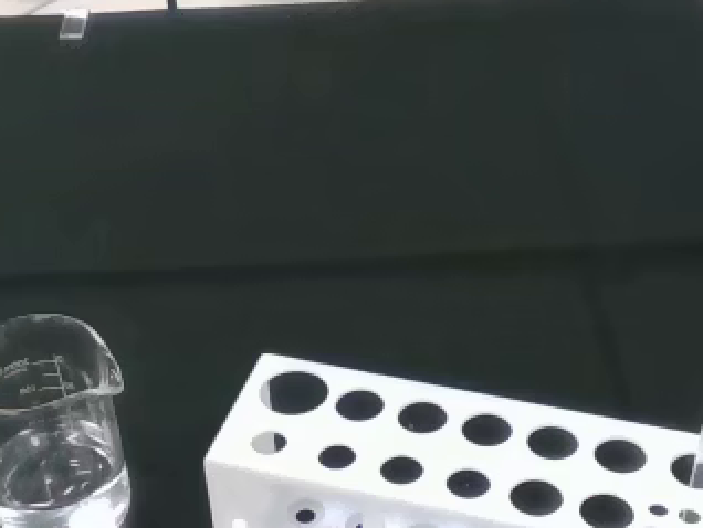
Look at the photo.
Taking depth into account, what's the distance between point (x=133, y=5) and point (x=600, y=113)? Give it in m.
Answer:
Looks like 1.864m.
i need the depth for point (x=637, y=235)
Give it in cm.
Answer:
82.4cm, roughly.
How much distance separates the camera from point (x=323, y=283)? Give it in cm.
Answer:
Roughly 79.7cm.
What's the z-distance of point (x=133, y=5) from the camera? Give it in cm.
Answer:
265.7cm, roughly.
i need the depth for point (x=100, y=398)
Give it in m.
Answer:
I'd estimate 0.602m.
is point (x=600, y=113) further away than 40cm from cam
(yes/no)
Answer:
Yes.
